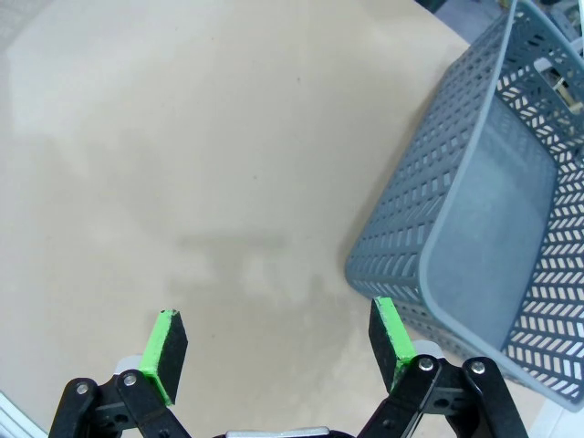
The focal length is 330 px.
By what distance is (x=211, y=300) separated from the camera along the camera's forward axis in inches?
9.32

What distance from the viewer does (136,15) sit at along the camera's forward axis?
247 millimetres

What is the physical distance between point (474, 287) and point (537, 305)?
8.5cm

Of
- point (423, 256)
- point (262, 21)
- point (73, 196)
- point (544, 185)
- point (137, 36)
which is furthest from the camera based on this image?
point (544, 185)

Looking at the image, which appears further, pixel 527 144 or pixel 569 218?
pixel 527 144

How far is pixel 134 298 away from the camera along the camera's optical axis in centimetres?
22.5

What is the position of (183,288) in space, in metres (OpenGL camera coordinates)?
(-0.080, -0.045, -0.234)

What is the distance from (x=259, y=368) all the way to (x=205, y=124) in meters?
0.20

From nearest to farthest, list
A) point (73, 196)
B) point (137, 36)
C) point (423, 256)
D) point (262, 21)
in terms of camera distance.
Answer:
point (423, 256) → point (73, 196) → point (137, 36) → point (262, 21)

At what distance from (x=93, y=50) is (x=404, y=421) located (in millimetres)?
342

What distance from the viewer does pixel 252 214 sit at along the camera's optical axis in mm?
250

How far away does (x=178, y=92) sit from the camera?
24.8 centimetres

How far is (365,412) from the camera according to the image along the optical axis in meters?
0.25

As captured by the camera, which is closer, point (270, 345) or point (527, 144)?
point (270, 345)

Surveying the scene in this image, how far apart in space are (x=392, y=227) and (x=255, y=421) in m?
0.18

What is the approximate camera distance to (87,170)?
227mm

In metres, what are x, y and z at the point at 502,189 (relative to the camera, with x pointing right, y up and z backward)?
(0.221, 0.040, -0.299)

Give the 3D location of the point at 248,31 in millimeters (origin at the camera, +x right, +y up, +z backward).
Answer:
(-40, 180, -266)

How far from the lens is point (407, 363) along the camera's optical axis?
0.10m

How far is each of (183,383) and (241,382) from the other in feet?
0.15

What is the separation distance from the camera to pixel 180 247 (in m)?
0.24

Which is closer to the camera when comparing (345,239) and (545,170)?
(345,239)

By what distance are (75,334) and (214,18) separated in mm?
300
